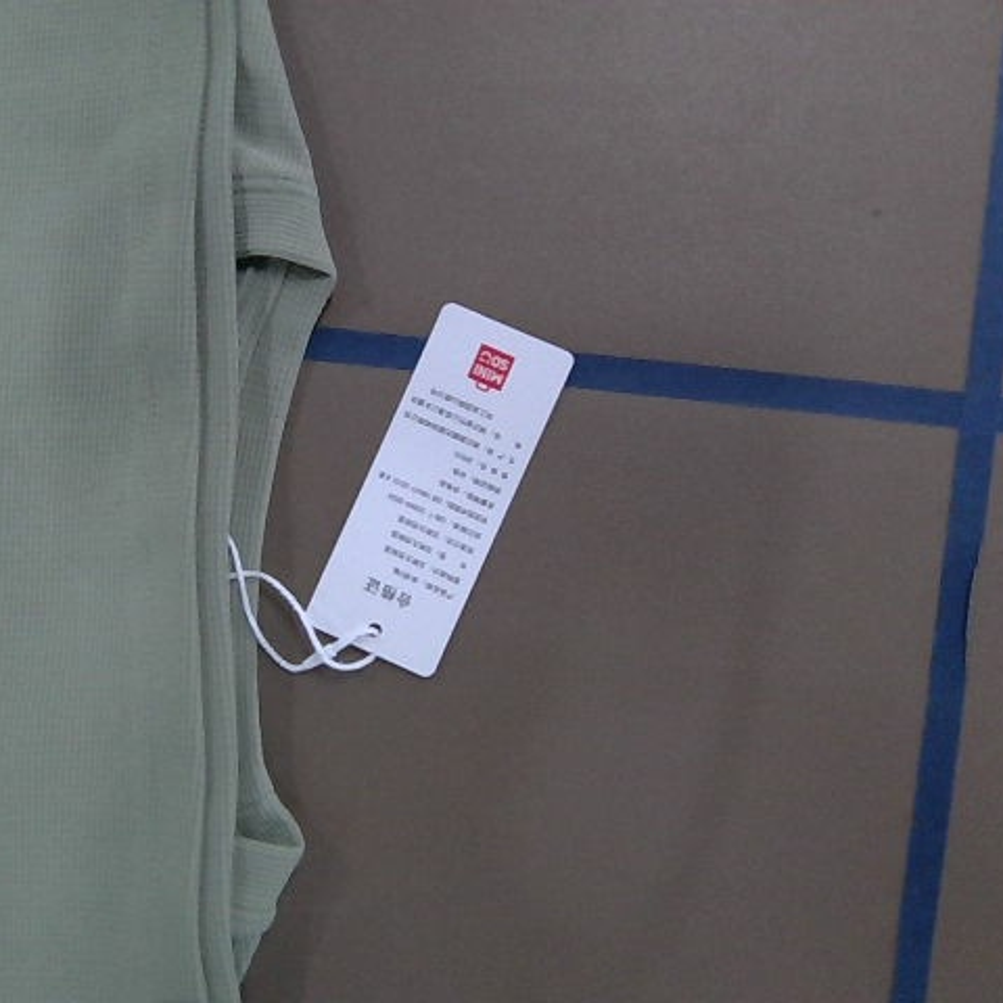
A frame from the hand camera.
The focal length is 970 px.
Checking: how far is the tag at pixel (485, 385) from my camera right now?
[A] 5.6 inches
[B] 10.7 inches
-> B
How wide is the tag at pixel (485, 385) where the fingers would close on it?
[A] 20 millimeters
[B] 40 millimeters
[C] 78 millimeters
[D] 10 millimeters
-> B
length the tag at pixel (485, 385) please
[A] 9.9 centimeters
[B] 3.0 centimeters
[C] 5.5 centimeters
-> A
